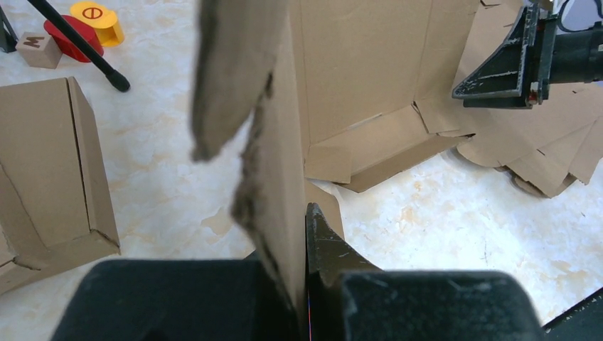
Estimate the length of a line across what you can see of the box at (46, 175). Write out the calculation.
Physical span ≈ 19.2 cm
Edges: (33, 83), (60, 272)
Span in the image = √((60 - 33)² + (272 - 83)²) = 191 px
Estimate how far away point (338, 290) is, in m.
0.036
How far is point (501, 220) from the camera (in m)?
0.418
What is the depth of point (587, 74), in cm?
34.0
